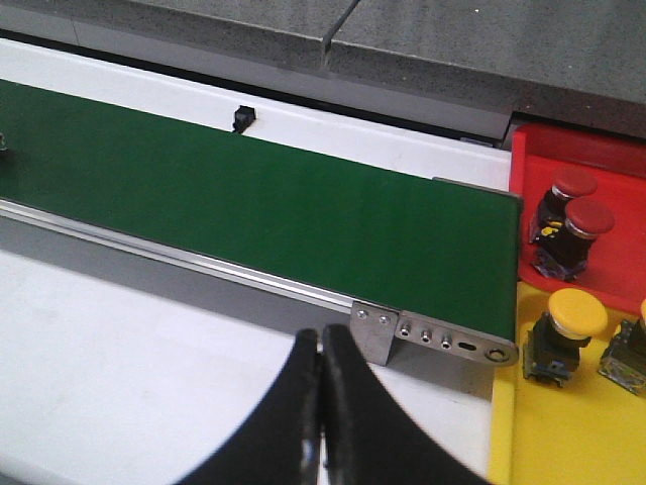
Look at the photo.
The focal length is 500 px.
Distance of the red button at pixel (588, 214) relative to the yellow tray at pixel (577, 433)?

16.6cm

Which is closer to the camera if you compare the green conveyor belt at pixel (400, 241) and the yellow button at pixel (579, 313)?

the yellow button

The yellow tray at pixel (577, 433) and the red tray at pixel (613, 277): which one is nearer to the camera?

the yellow tray

Please work out how wide the yellow button at pixel (579, 313) is.

3.6cm

